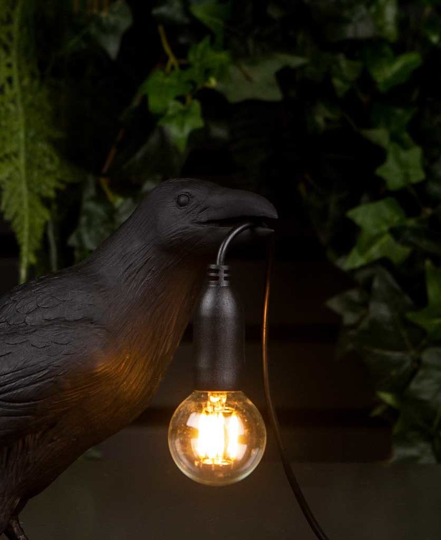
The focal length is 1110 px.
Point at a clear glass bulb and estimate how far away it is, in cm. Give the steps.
Location: (217, 436)
Edge pixels: (169, 436), (266, 437)
Size in the image = sqrt((266 - 169)**2 + (437 - 436)**2) = 97 px
Actual size ~ 4.6 cm
Distance = focal length * actual size / size in the image = 1110 * 4.6 / 97 = 52.6 cm
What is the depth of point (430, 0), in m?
0.78
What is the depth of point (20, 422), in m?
0.50
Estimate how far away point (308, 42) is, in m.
0.77
